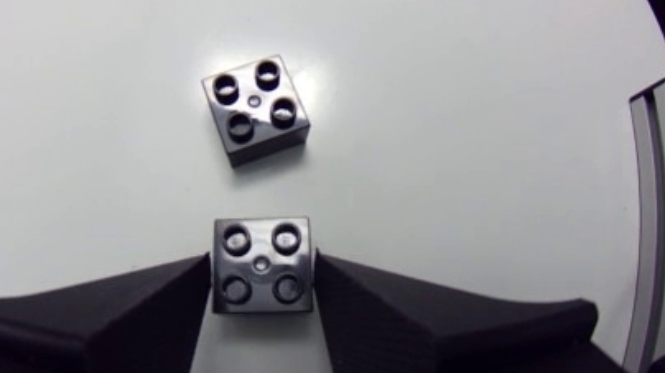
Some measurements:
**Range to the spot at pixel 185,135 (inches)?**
5.5 inches

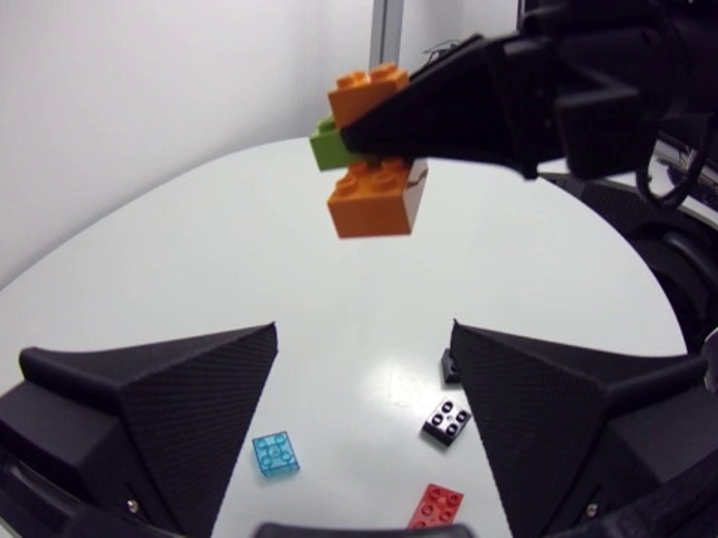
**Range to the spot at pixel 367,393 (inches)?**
12.3 inches

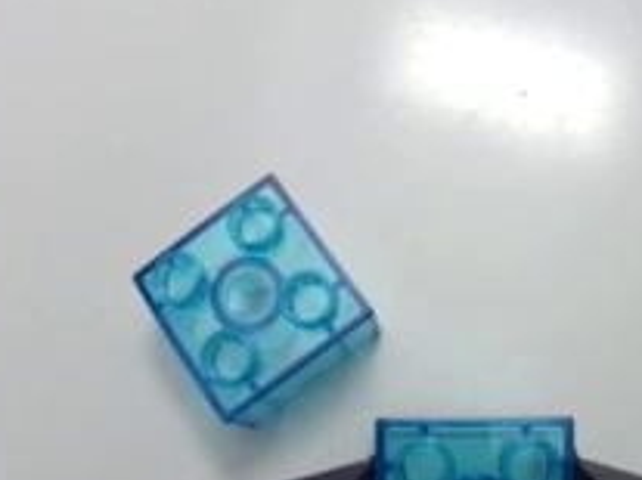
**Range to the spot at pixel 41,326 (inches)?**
5.6 inches

